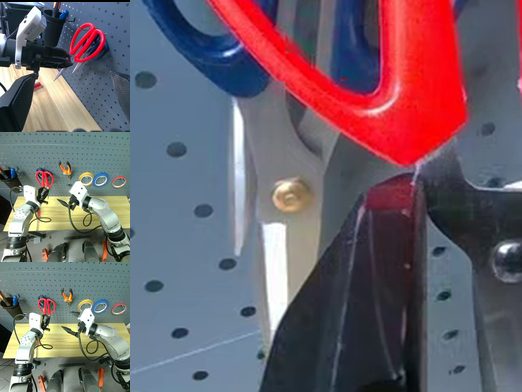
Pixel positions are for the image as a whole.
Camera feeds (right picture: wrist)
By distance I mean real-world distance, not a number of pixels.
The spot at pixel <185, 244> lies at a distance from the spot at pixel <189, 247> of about 0.002 metres.
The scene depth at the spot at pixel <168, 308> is 0.252 metres.
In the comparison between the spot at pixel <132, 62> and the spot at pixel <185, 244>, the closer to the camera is the spot at pixel <132, 62>.
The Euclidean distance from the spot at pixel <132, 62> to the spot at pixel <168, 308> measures 0.095 metres.
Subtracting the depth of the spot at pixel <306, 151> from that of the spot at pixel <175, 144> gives 0.036 metres.
